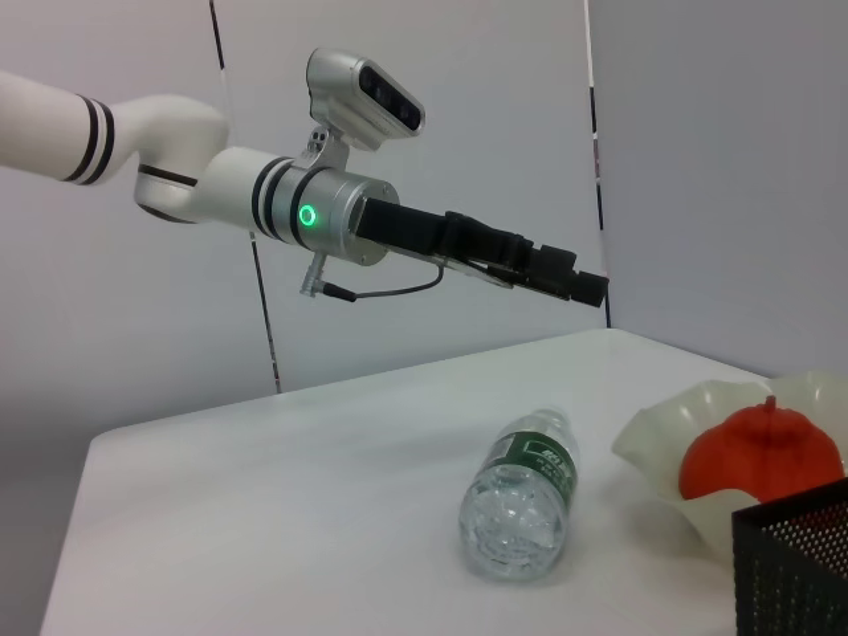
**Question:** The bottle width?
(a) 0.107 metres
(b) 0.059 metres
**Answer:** b

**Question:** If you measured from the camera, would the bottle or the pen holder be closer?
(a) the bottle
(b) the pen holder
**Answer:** b

